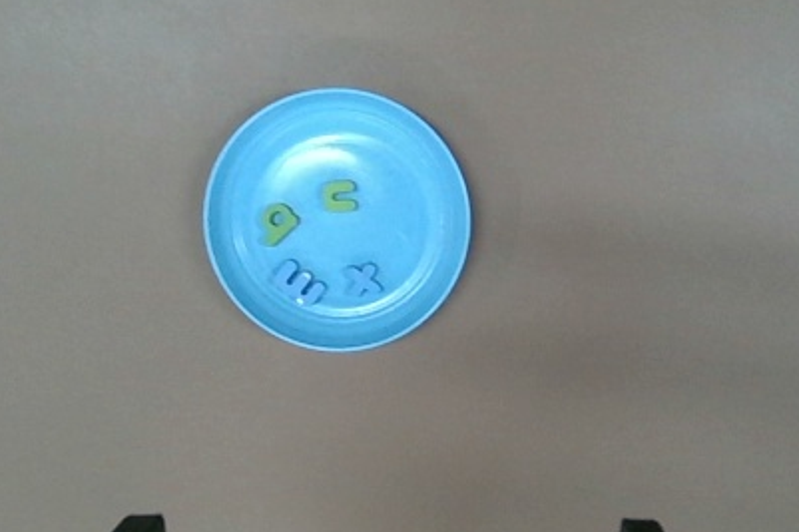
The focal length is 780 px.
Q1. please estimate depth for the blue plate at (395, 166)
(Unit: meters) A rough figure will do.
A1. 0.60m from the camera.

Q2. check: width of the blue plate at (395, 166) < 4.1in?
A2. No

